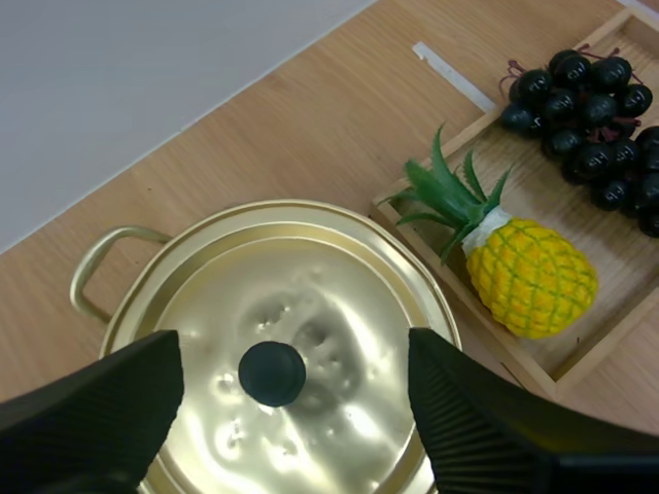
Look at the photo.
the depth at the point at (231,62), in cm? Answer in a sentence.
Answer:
Seen from the camera, the point at (231,62) lies at a depth of 32.7 cm.
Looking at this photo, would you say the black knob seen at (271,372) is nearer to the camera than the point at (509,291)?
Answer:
Yes
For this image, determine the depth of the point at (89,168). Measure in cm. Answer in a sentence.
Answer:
The z-distance from the camera to the point at (89,168) is 30.0 cm.
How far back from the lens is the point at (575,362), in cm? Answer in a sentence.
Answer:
Relative to the camera, the point at (575,362) sits at a depth of 22.9 cm.
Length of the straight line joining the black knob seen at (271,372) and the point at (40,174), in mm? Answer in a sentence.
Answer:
The distance from the black knob seen at (271,372) to the point at (40,174) is 269 mm.
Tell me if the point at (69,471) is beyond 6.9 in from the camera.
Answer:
No
